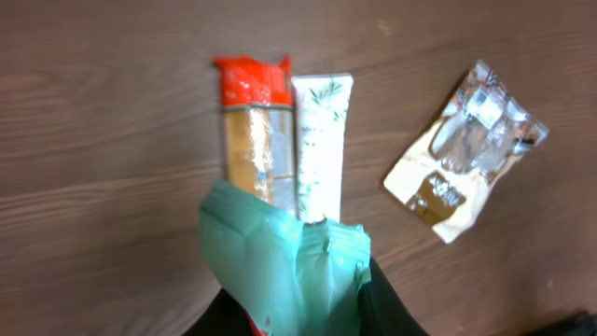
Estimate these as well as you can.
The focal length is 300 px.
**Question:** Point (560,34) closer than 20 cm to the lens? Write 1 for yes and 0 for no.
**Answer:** 0

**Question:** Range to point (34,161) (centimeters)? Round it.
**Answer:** Around 32 cm.

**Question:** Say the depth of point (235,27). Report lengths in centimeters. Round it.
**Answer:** Around 37 cm.

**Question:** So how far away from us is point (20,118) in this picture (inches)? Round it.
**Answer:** Around 12 in.

